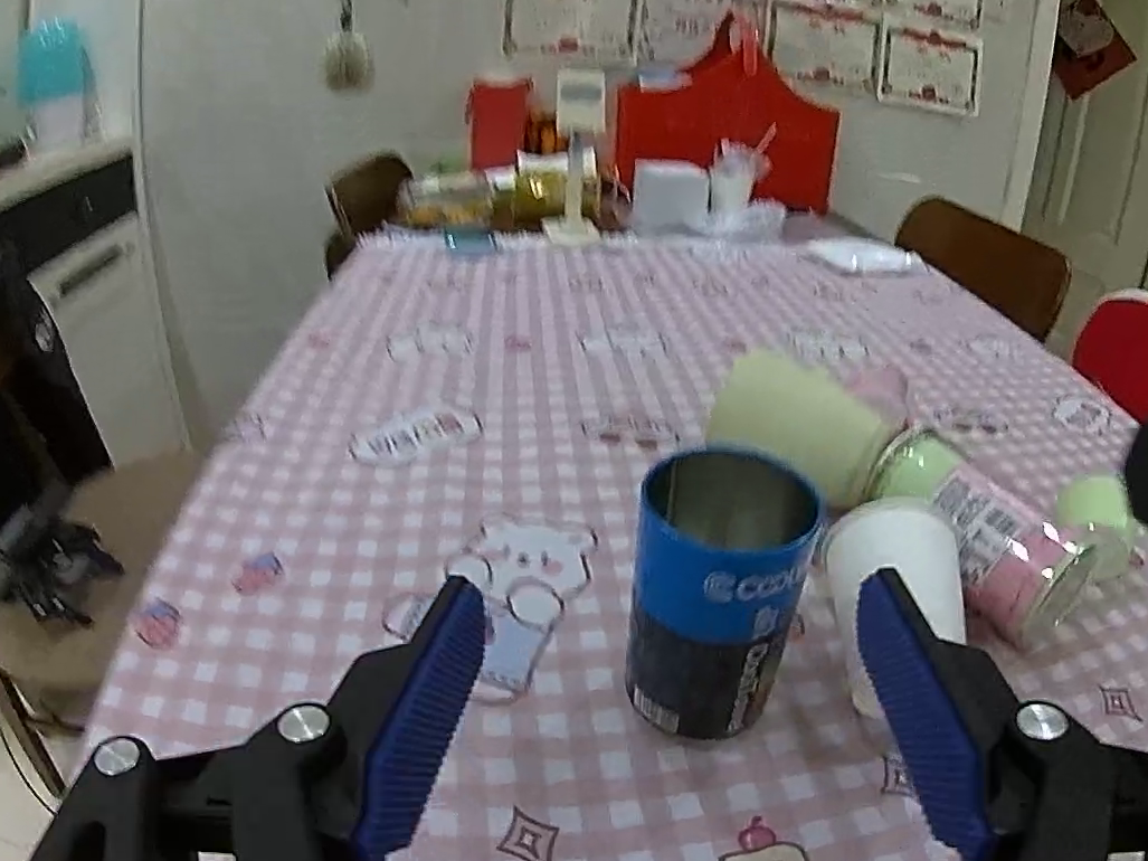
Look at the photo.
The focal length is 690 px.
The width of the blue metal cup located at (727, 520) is 6 centimeters.
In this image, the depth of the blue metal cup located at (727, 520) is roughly 28 centimeters.
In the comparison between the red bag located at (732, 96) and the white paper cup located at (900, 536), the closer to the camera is the white paper cup.
